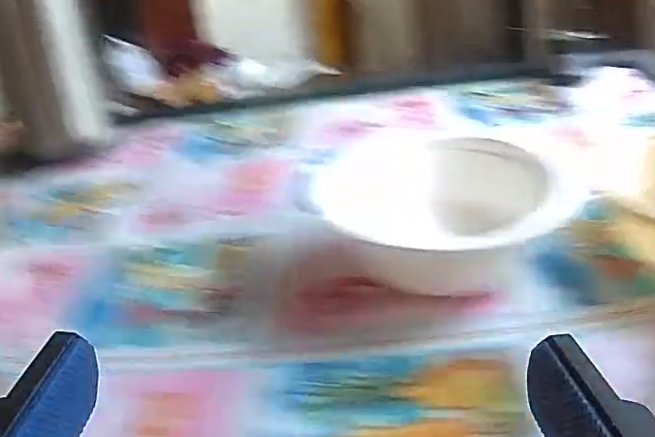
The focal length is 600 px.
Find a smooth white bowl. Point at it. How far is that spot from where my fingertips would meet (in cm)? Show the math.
Where the fingertips would meet: pixel (313, 337), depth: about 12.9 cm
Smooth white bowl: pixel (435, 212), depth: about 39.5 cm
Ahead = object depth - fingertip depth = 39.5 - 12.9 = 26.6 cm
Right of the fingertips: about 8.4 cm
Down from the fingertips: about -1.0 cm
Distance = sqrt(ahead^2 + right^2 + down^2) = sqrt(26.6^2 + 8.4^2 + (-1.0)^2) = 27.9 cm
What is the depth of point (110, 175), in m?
0.594
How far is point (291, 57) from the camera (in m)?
2.570
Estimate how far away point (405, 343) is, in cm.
29.5
